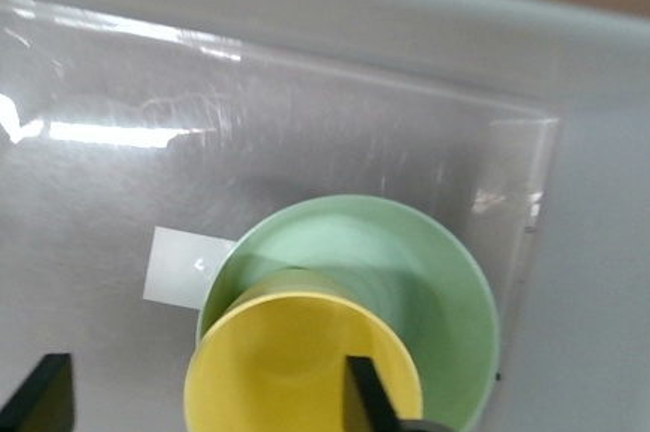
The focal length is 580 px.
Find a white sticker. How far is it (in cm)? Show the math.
Pixel: (187, 261)
Edge pixels: (180, 306), (194, 235)
Apparent span = sqrt((194 - 180)^2 + (306 - 235)^2) = 72 px
Actual span: about 3.5 cm
Depth = focal length * actual span / apparent span = 580 * 3.5 / 72 = 28.2 cm
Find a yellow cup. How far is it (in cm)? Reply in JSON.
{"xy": [266, 368], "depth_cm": 26.6}
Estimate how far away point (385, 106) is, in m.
0.268
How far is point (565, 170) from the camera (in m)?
0.263
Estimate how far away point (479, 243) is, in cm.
27.2
